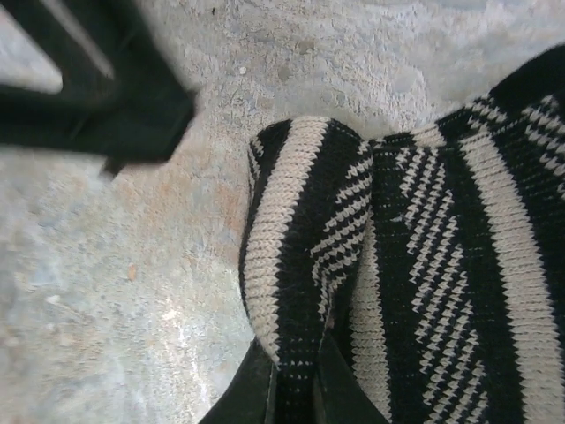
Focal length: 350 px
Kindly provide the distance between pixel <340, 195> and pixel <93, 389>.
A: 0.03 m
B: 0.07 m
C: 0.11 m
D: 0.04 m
C
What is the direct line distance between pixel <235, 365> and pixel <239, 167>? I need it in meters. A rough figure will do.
0.07 m
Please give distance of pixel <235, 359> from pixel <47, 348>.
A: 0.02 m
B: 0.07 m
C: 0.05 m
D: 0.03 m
B
